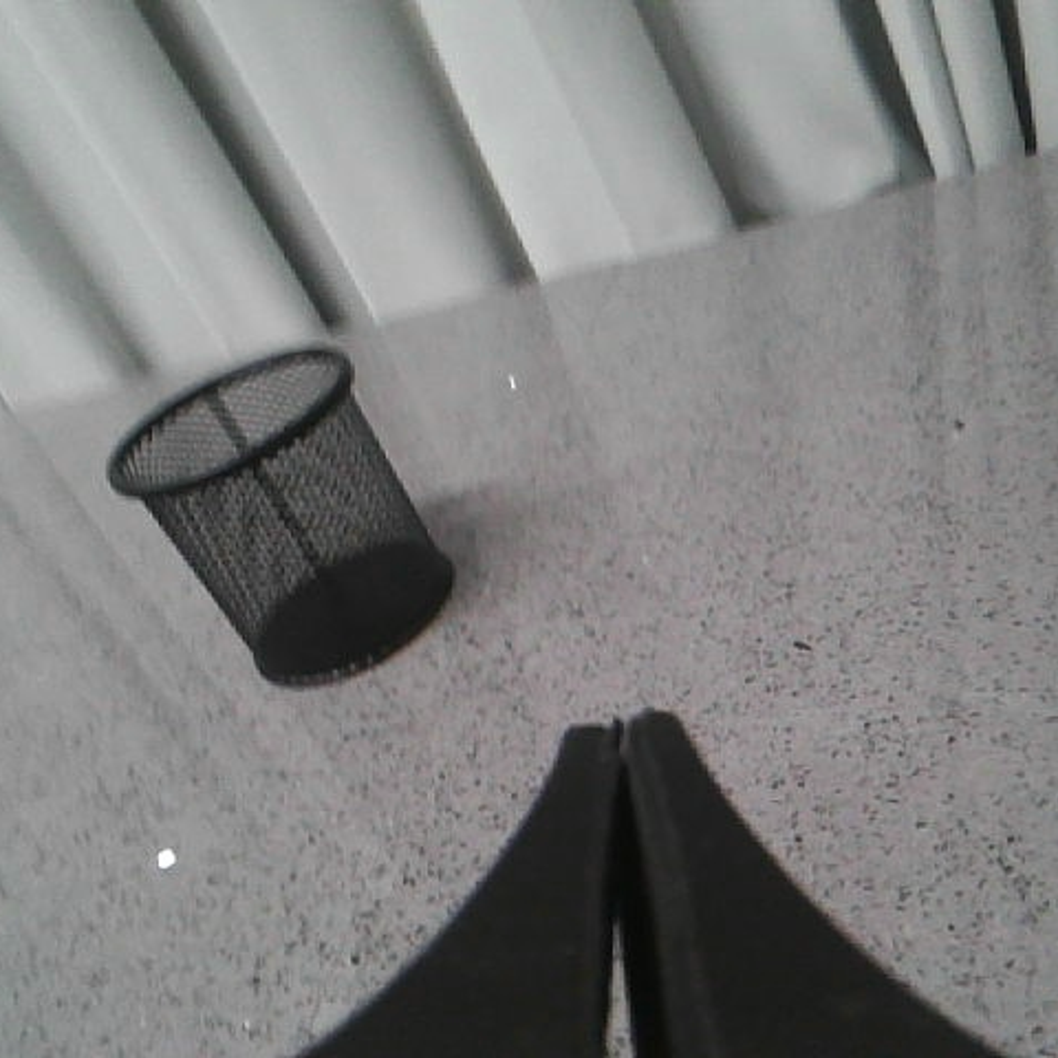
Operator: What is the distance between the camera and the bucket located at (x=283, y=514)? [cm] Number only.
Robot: 35.6
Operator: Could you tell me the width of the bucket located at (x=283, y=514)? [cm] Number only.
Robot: 7.5
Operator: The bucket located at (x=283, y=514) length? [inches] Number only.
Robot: 4.9
